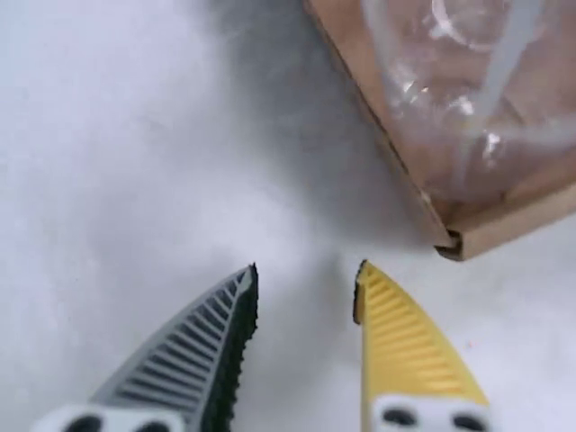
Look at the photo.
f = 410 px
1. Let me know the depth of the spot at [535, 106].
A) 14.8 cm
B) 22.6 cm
A)
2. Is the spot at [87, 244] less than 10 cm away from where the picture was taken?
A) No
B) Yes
A)
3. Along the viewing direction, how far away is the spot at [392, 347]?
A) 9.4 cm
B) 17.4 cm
A)
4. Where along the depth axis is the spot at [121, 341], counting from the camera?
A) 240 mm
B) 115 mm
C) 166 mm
C)
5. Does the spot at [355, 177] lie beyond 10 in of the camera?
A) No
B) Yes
A)
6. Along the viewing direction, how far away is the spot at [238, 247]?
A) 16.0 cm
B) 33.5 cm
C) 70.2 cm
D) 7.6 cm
A)
